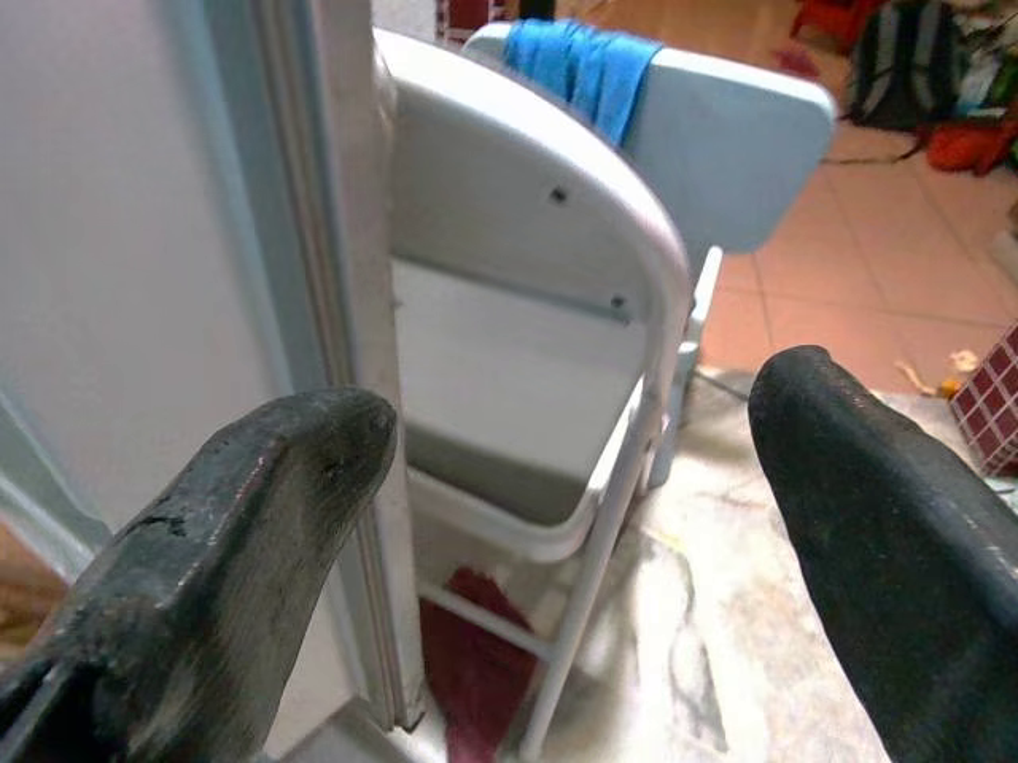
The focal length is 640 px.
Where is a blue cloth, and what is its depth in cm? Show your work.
Location: (592, 67)
Opposite edges: (506, 41), (637, 94)
Size in the image = √((637 - 506)² + (94 - 41)²) = 141 px
Physical size ≈ 13.1 cm
Distance from the camera = focal length · physical size / size in the image = 640 · 13.1 / 141 = 59.5 cm
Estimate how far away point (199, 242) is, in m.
0.211
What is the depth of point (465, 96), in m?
0.244
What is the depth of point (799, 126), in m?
0.541
